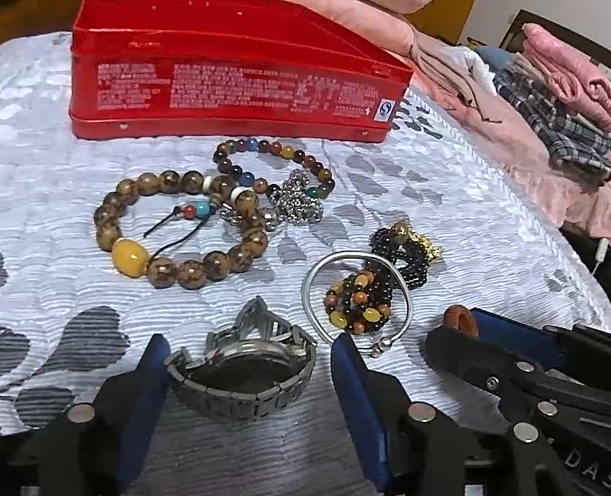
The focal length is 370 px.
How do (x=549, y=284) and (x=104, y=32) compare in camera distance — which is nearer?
(x=104, y=32)

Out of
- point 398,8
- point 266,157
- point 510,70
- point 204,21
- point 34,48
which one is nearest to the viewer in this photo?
point 266,157

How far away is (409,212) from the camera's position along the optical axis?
0.763 ft

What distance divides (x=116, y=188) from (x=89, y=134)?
0.205 feet

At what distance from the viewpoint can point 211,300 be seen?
14.1 cm

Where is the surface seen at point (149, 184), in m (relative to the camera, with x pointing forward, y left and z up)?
(0.163, 0.073, 0.030)

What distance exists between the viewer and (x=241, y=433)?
0.11 m

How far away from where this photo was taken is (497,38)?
2414 mm

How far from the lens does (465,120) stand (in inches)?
33.53

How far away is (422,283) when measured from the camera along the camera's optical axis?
188mm

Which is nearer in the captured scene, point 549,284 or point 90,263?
point 90,263

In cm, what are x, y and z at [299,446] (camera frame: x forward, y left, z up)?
(11.0, 0.0, -6.5)

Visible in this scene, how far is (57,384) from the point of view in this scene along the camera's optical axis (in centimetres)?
9.3

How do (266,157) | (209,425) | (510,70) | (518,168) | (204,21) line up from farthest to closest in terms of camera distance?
1. (510,70)
2. (518,168)
3. (204,21)
4. (266,157)
5. (209,425)

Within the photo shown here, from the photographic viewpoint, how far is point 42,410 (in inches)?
3.35

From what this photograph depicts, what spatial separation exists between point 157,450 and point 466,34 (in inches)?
148.31

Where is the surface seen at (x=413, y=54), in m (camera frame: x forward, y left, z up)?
(0.936, -0.329, 0.549)

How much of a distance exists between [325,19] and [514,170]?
0.84 meters

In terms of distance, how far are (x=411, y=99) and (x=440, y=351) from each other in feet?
1.25

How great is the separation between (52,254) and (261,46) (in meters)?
0.16

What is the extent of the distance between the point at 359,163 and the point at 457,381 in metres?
0.16

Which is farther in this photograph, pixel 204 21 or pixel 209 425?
pixel 204 21

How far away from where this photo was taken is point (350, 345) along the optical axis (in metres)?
0.11
